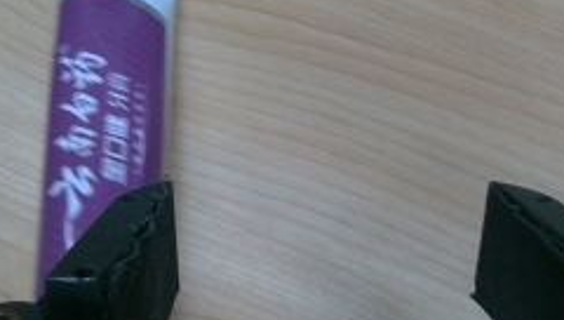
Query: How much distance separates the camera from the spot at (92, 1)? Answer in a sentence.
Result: Relative to the camera, the spot at (92, 1) sits at a depth of 0.165 metres.
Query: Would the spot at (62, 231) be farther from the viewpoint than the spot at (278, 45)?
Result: no
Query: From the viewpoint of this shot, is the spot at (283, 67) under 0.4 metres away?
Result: yes
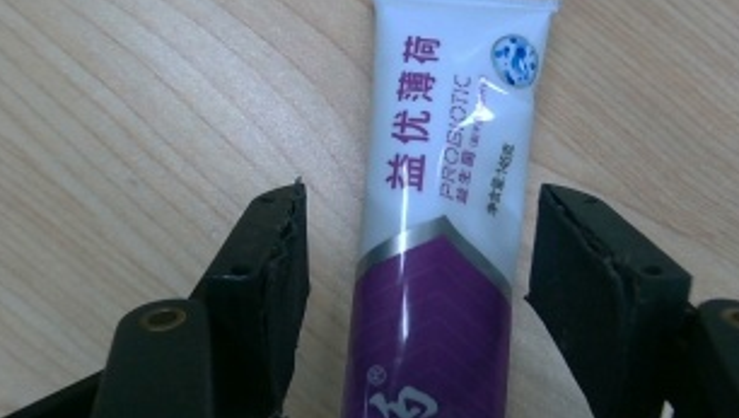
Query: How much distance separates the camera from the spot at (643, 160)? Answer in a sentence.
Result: Relative to the camera, the spot at (643, 160) sits at a depth of 0.132 metres.
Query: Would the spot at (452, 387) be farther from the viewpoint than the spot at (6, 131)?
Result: no
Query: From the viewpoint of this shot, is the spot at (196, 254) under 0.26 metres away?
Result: yes
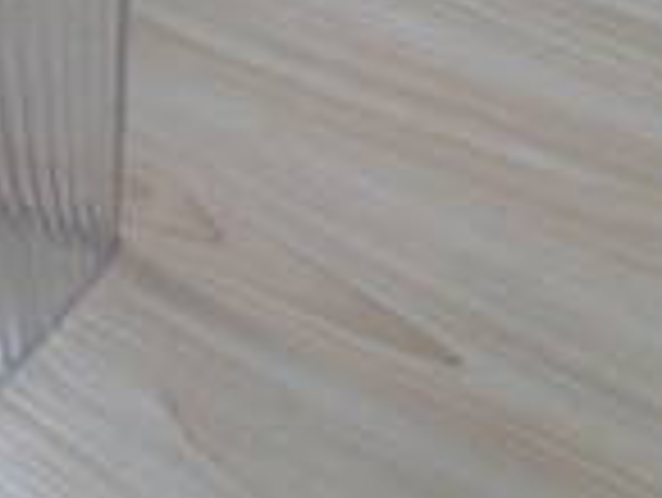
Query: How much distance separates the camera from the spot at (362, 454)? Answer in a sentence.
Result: Relative to the camera, the spot at (362, 454) sits at a depth of 0.240 metres.
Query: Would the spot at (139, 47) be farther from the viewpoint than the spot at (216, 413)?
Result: yes
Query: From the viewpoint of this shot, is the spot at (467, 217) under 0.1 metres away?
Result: no
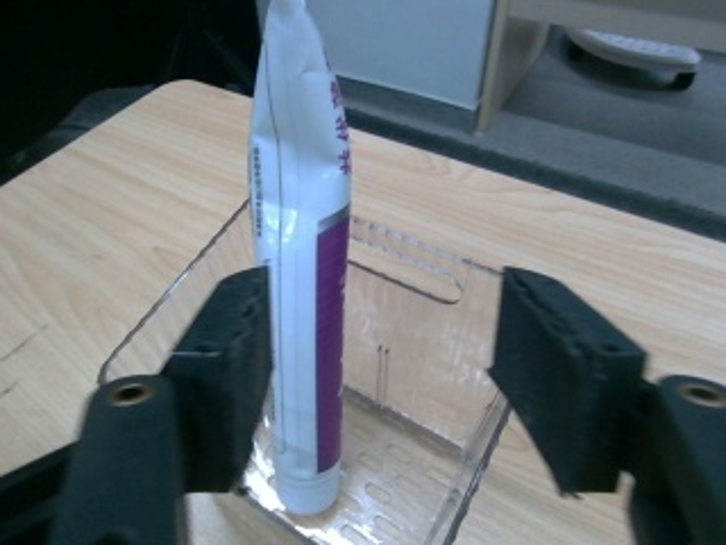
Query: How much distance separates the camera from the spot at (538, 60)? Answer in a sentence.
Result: Relative to the camera, the spot at (538, 60) sits at a depth of 1.673 metres.
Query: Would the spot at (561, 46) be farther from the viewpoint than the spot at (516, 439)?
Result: yes
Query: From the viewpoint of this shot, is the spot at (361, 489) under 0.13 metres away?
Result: no
